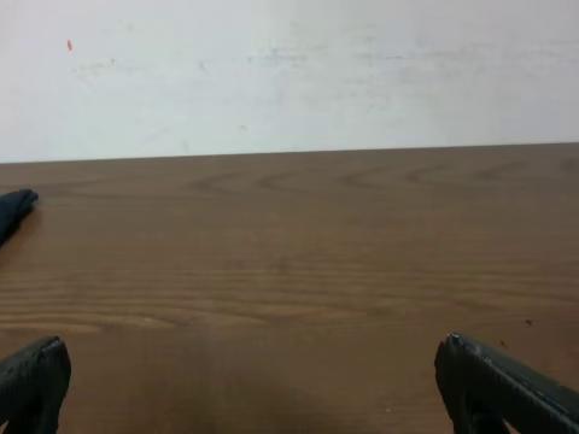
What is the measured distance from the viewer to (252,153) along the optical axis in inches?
24.27

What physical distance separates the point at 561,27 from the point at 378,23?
26.8 centimetres

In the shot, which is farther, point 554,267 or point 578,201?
point 578,201

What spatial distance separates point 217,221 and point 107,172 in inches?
8.50

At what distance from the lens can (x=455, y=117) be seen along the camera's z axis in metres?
0.64

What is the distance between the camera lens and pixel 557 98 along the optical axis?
0.65 metres

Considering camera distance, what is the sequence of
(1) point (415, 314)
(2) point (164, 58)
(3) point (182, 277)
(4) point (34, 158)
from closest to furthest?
1. (1) point (415, 314)
2. (3) point (182, 277)
3. (2) point (164, 58)
4. (4) point (34, 158)

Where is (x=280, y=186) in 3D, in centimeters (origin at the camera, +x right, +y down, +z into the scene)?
(-1.4, -4.1, 52.7)

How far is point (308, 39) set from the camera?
544 mm

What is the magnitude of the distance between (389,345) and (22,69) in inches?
22.54

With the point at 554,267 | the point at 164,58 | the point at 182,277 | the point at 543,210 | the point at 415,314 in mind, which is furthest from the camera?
the point at 164,58

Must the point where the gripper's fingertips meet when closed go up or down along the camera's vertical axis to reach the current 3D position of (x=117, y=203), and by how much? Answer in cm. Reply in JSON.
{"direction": "up", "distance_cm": 5.1}

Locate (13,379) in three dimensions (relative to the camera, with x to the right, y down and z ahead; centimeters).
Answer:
(-5.2, 3.1, 6.9)

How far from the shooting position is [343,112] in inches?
23.85

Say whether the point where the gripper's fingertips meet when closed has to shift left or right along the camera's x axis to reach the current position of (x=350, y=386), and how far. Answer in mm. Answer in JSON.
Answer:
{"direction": "right", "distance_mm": 51}

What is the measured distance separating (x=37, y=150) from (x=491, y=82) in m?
0.70

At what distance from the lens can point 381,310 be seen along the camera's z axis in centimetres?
34.1

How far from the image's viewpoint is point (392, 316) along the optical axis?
1.098ft

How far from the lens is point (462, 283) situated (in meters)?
0.37

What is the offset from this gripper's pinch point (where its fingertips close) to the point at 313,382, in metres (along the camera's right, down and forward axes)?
(0.026, 0.083, 0.183)

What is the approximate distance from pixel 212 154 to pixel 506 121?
1.540 feet

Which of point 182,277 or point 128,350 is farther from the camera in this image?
point 182,277

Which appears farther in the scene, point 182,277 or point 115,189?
point 115,189

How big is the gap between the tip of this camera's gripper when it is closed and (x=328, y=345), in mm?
225

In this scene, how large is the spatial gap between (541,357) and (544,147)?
47.1cm

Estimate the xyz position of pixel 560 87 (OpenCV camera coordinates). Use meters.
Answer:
(0.413, -0.199, 0.637)

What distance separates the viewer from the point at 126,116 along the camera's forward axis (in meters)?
0.56
